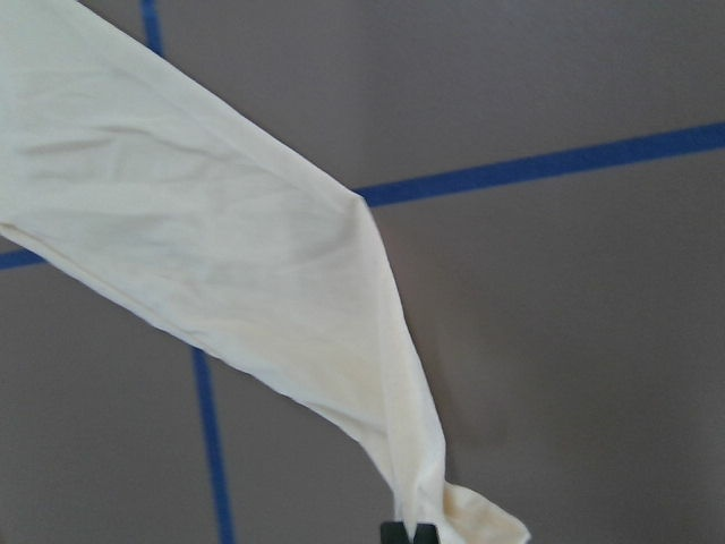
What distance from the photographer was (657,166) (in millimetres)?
208

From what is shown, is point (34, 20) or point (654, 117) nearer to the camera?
point (654, 117)

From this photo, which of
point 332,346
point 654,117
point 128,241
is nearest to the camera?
point 654,117

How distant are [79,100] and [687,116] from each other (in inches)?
11.66

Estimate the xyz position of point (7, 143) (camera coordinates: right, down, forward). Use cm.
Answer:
(-20.8, -7.4, 30.5)

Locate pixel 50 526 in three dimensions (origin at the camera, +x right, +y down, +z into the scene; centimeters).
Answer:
(-18.9, 15.4, 31.3)

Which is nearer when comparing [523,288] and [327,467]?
[523,288]

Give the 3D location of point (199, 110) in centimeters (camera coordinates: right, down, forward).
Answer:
(-8.3, -8.1, 26.5)

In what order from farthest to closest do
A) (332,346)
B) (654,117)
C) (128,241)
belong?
(128,241)
(332,346)
(654,117)

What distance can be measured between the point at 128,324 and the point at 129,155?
0.299 feet

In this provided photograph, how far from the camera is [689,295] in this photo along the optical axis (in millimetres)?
207

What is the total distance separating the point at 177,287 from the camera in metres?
0.273

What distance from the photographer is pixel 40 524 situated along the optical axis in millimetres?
315

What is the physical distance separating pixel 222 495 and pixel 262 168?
0.171 m

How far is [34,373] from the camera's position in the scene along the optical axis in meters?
0.308

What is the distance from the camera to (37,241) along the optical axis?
299 millimetres

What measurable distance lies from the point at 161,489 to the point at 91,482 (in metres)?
0.049

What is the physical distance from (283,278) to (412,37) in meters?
0.125

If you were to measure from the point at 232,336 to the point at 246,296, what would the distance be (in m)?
0.021

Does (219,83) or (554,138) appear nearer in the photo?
(554,138)

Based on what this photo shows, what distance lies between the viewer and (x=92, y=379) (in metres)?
0.296

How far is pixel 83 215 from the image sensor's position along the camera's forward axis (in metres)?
0.286

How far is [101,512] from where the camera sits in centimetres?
30.1
